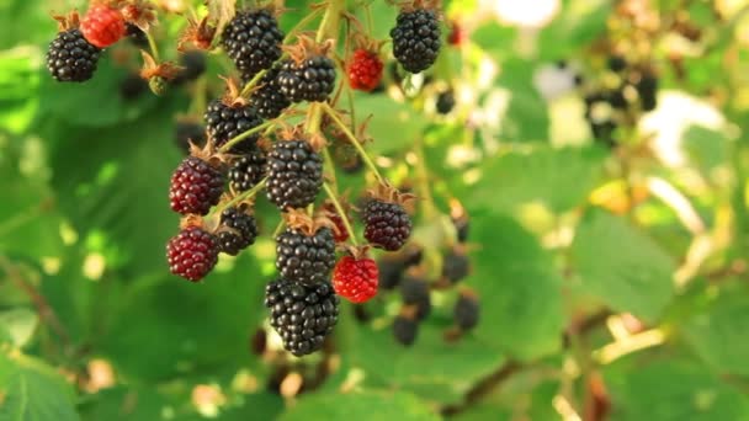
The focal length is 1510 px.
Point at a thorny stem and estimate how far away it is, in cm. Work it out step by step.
Location: (354, 143)
Edge pixels: (324, 104), (386, 184)
Size in the image = √((386 − 324)² + (184 − 104)²) = 101 px
Physical size ≈ 2.9 cm
Depth = focal length × physical size ÷ size in the image = 1510 × 2.9 ÷ 101 = 43.4 cm
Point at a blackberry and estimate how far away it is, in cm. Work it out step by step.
Location: (302, 314)
Edge pixels: (279, 280), (322, 346)
Size in the image = √((322 − 279)² + (346 − 280)²) = 79 px
Physical size ≈ 2.2 cm
Depth = focal length × physical size ÷ size in the image = 1510 × 2.2 ÷ 79 = 42.1 cm
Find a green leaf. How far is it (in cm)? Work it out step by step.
Location: (515, 289)
Edge pixels: (492, 214), (537, 357)
Size in the image = √((537 − 492)² + (357 − 214)²) = 150 px
Physical size ≈ 6.1 cm
Depth = focal length × physical size ÷ size in the image = 1510 × 6.1 ÷ 150 = 61.4 cm
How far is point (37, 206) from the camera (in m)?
0.697
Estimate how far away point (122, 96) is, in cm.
65.2
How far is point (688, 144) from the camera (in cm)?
75.1
